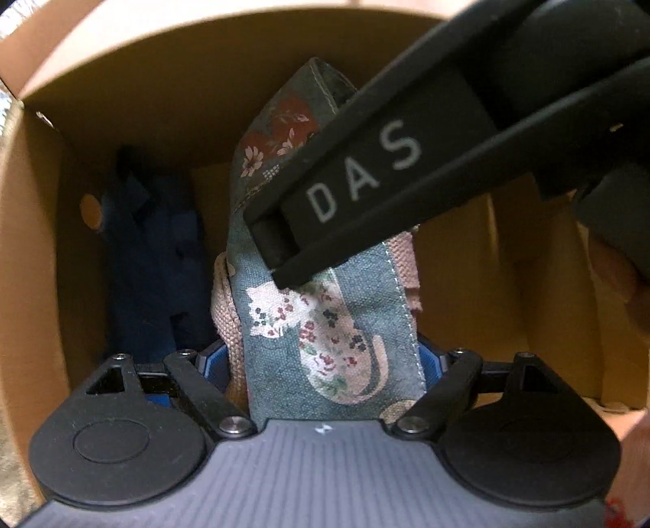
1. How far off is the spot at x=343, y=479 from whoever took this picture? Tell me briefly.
The spot at x=343, y=479 has a depth from the camera of 4 centimeters.
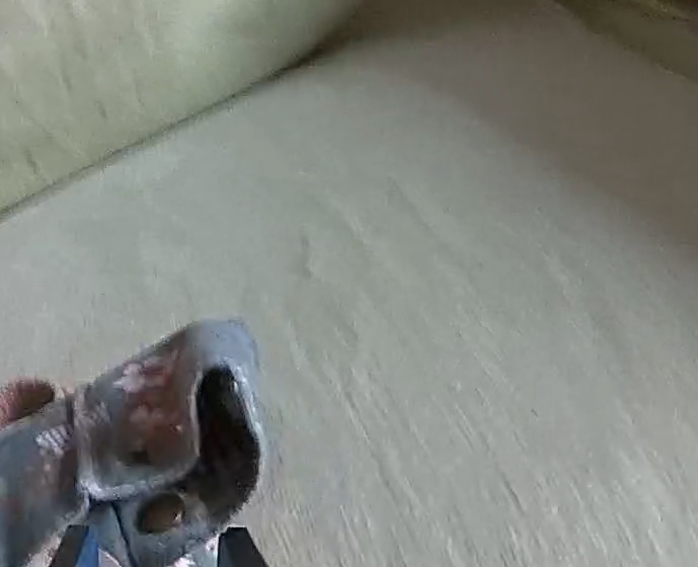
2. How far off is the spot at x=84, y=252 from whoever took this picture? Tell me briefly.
The spot at x=84, y=252 has a depth from the camera of 42 centimeters.
